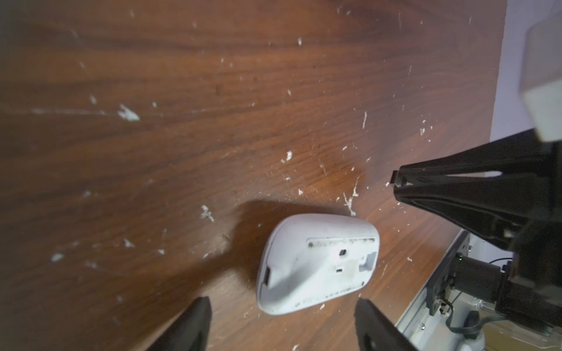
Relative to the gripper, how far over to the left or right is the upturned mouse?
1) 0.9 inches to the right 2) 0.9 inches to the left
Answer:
1)
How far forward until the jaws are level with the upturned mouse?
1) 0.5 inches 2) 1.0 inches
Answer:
2)
